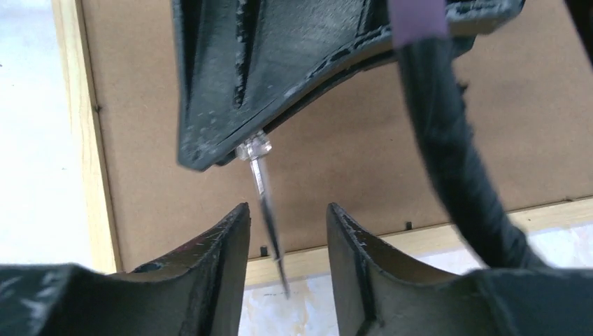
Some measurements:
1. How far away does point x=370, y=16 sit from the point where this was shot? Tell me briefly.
Roughly 87 mm from the viewpoint.
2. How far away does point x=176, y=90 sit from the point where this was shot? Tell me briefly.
Roughly 208 mm from the viewpoint.
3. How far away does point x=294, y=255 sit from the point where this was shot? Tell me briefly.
Roughly 202 mm from the viewpoint.
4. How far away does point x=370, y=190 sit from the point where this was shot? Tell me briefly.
Roughly 214 mm from the viewpoint.
